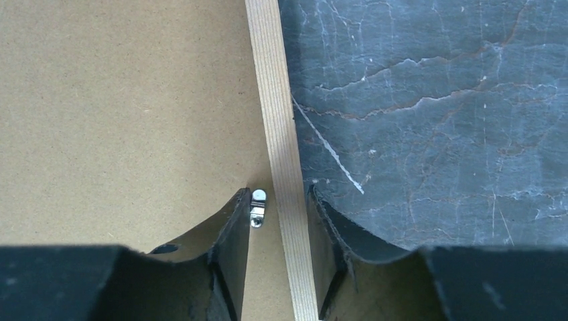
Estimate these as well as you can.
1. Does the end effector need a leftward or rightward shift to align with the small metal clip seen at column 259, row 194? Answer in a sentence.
Relative to the gripper, the small metal clip seen at column 259, row 194 is on the left.
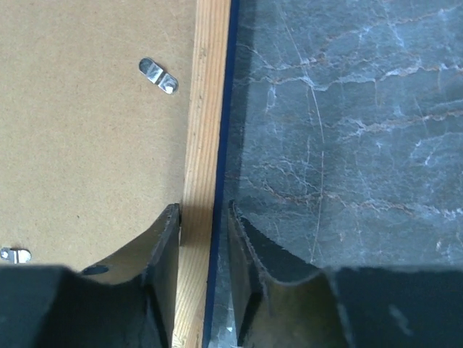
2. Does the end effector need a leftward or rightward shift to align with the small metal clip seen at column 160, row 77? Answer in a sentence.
Relative to the gripper, the small metal clip seen at column 160, row 77 is on the left.
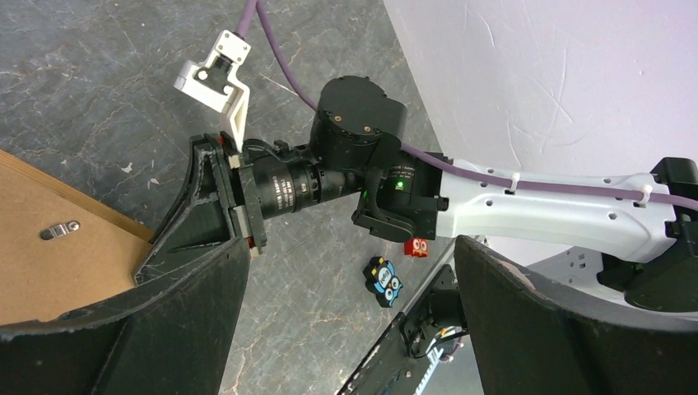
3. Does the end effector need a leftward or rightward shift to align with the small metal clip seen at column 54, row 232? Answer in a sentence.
Relative to the gripper, the small metal clip seen at column 54, row 232 is on the left.
